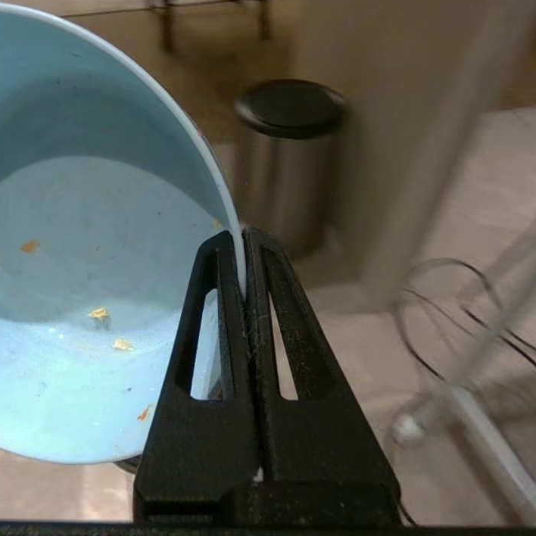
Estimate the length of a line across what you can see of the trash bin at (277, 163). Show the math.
Actual size: about 17.8 cm
Edges: (236, 156), (330, 173)
Apparent size = sqrt((330 - 236)^2 + (173 - 156)^2) = 96 px
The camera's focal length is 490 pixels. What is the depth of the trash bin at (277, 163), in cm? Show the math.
Depth = focal length * actual size / apparent size = 490 * 17.8 / 96 = 90.9 cm
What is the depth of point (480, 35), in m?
0.584
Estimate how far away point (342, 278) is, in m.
1.013
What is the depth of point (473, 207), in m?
1.153
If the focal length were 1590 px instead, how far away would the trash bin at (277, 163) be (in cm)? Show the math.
Depth = focal length * actual size / apparent size = 1590 * 17.8 / 96 = 294.8 cm
